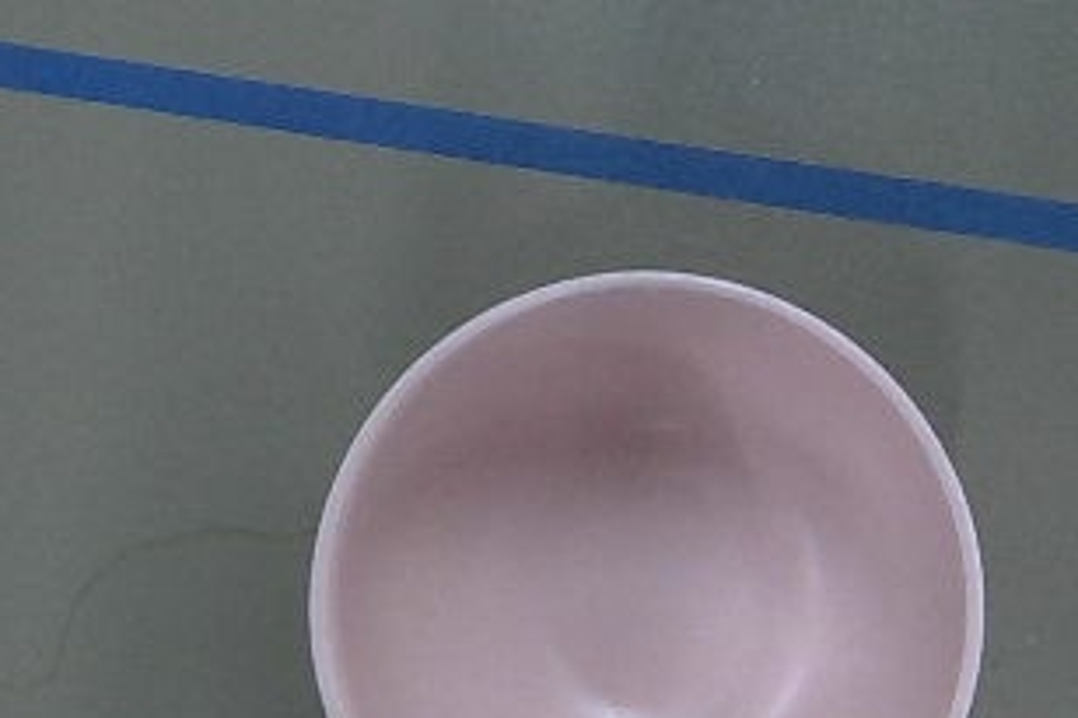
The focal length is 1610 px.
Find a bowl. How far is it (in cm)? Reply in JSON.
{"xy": [645, 607], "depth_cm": 34.8}
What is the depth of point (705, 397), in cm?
33.1
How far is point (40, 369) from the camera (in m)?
0.359
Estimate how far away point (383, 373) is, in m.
0.355
